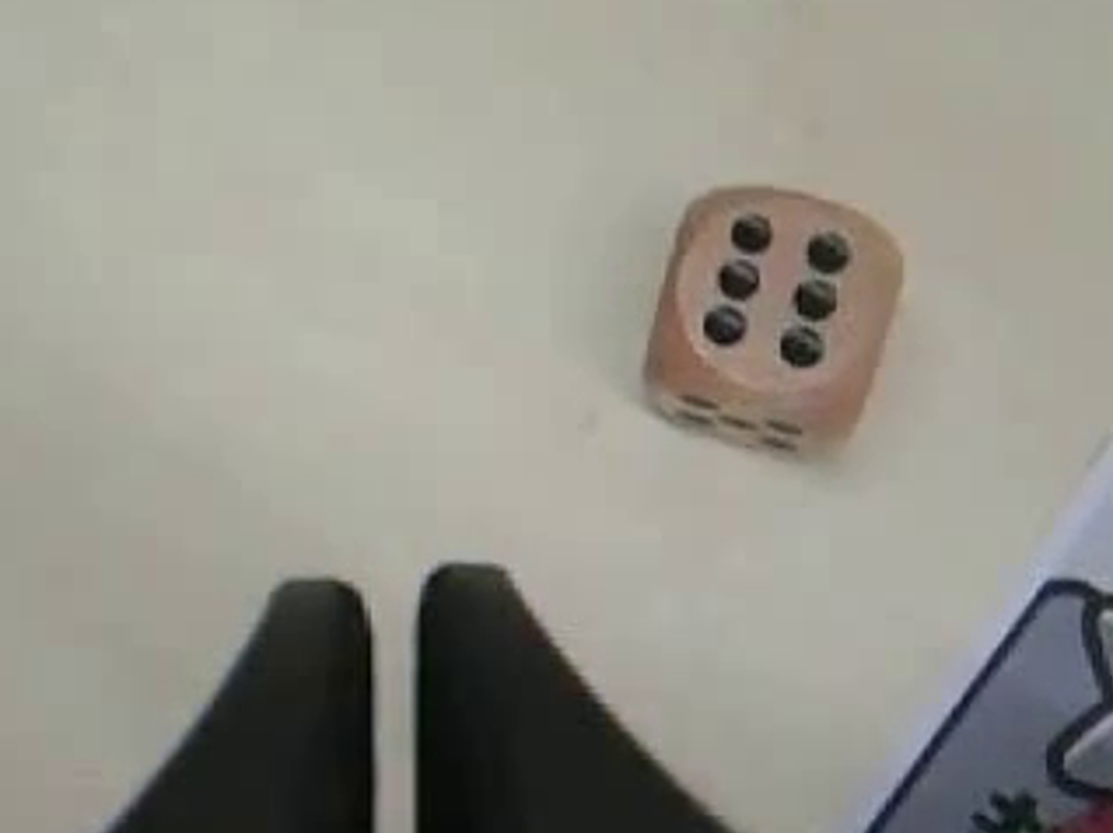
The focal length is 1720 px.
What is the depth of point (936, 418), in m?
0.25
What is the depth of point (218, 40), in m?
0.28
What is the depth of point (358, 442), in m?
0.26
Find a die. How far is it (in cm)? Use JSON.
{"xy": [782, 288], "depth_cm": 22.5}
